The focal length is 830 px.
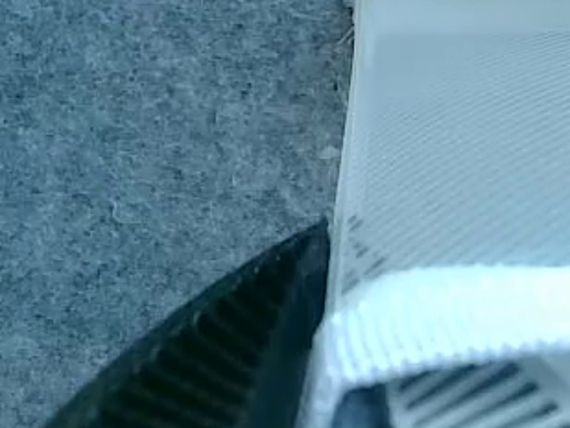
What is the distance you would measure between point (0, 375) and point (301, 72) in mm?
138

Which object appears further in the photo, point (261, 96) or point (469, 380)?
point (261, 96)

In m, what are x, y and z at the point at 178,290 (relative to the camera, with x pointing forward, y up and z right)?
(0.282, -0.025, -0.035)

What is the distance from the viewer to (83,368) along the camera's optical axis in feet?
0.932

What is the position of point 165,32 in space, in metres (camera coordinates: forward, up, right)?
(0.277, 0.060, -0.040)

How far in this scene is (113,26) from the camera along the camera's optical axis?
0.277 metres

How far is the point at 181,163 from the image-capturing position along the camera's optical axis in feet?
0.916

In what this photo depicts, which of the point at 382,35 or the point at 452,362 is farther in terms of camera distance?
the point at 382,35

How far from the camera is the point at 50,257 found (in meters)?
0.283

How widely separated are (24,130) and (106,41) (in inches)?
1.54

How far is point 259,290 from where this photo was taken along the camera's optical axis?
0.122 meters

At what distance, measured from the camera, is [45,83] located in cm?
28.0

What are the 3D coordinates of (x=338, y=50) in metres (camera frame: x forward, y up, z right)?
(0.277, 0.055, 0.018)

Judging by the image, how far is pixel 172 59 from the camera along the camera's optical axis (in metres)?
0.278

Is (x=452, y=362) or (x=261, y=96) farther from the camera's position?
(x=261, y=96)

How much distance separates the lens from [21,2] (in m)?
0.279

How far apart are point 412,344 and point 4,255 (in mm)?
213

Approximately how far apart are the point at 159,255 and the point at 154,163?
30mm

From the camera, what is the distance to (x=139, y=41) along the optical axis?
0.278 metres

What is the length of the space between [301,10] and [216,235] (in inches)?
3.15

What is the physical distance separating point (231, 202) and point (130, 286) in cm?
4.3
